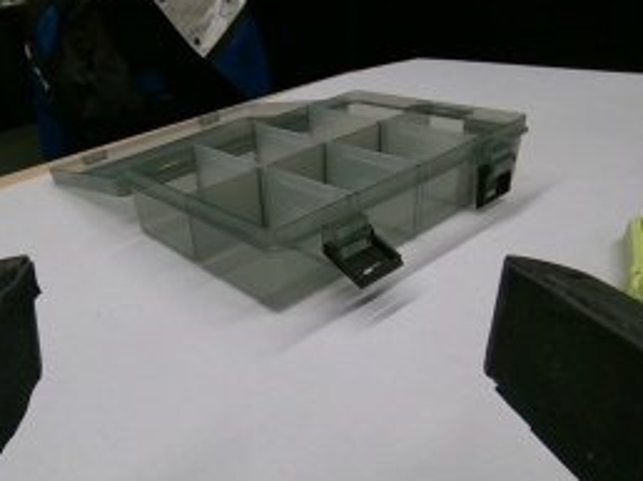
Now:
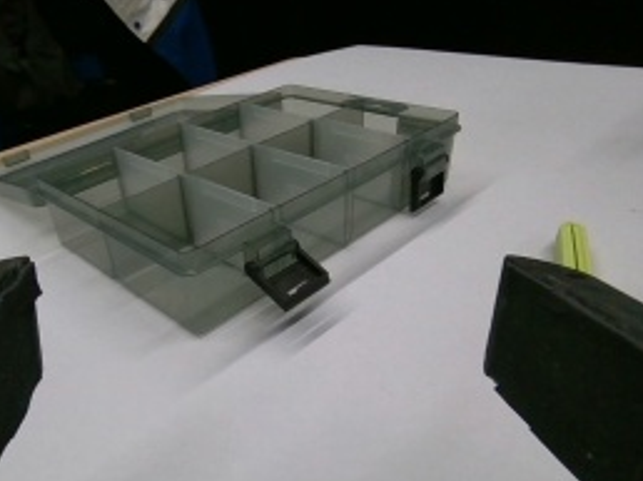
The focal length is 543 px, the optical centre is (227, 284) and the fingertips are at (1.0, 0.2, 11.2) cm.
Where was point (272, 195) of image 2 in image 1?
[348, 184]
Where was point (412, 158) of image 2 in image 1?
[480, 155]
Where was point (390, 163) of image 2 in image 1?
[459, 159]
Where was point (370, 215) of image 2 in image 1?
[437, 210]
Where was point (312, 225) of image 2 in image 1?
[382, 218]
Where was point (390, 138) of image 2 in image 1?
[458, 137]
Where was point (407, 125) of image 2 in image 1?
[473, 127]
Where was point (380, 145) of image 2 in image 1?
[448, 144]
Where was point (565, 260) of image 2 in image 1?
[635, 252]
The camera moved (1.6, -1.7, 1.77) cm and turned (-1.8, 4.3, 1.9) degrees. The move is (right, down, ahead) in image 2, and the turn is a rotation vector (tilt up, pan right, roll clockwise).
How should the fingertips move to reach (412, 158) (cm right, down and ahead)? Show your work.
Same point in image 1: (480, 155)
Lens distortion: small
Without the rotation = (480, 155) rotated by (1.8, -4.3, -1.9) degrees = (429, 134)
Parallax in y = 134 - 158 = -24 px
Pixels from centre = 134 - 284 = -150 px
Depth = (focal length · move down - pixels from centre · move ahead) / parallax = (543 · (-1.7) - (-150) · 1.77) / (-24) = (-923.1 - (-265.5)) / (-24) = -657.6 / (-24) = 27.4 cm
Right of the camera = (x - centre x) · depth / focal length = (412 - 227) · 27.4 / 543 = 9.3 cm
Down from the camera = (y - centre y) · depth / focal length = (158 - 284) · 27.4 / 543 = -6.4 cm
From the fingertips = (right, down, depth) - fingertips = (9.3, -6.4, 27.4) - (1.0, 0.2, 11.2) = (8.3, -6.6, 16.2) cm
Between the fingers? no
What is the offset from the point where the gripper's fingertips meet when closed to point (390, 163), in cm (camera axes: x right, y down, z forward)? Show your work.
Same point in image 1: (459, 159)
Lens distortion: small
Without the rotation = (459, 159) rotated by (1.8, -4.3, -1.9) degrees = (409, 138)
Parallax in y = 138 - 163 = -25 px
Pixels from centre = 138 - 284 = -146 px
Depth = (focal length · move down - pixels from centre · move ahead) / parallax = (543 · (-1.7) - (-146) · 1.77) / (-25) = (-923.1 - (-258.42)) / (-25) = -664.68 / (-25) = 26.6 cm
Right of the camera = (x - centre x) · depth / focal length = (390 - 227) · 26.6 / 543 = 8.0 cm
Down from the camera = (y - centre y) · depth / focal length = (163 - 284) · 26.6 / 543 = -5.9 cm
From the fingertips = (right, down, depth) - fingertips = (8.0, -5.9, 26.6) - (1.0, 0.2, 11.2) = (7.0, -6.1, 15.4) cm
Between the fingers? no
